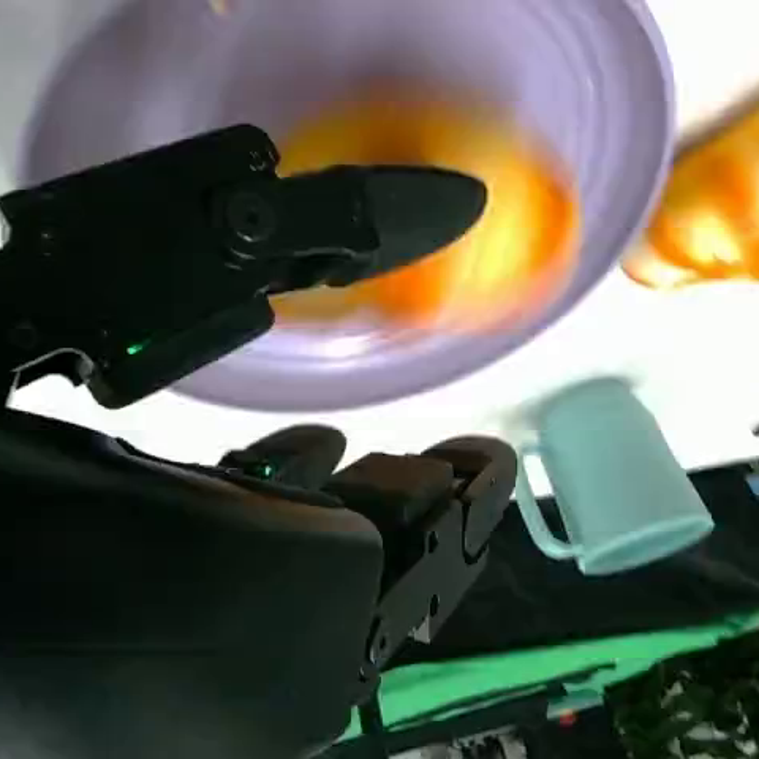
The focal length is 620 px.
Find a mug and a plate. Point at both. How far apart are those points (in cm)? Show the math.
Mug: at (633, 509), depth ~ 32.6 cm
Plate: at (165, 71), depth ~ 16.0 cm
Gap in the image plane ~ 23.7 cm
Depth gap = 32.6 - 16.0 = 16.6 cm
Distance = sqrt(gap in the image plane**2 + depth gap**2) = sqrt(23.7**2 + 16.6**2) = 28.9 cm
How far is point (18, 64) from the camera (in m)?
0.149
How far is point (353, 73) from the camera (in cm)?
17.2
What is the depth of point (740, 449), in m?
0.558
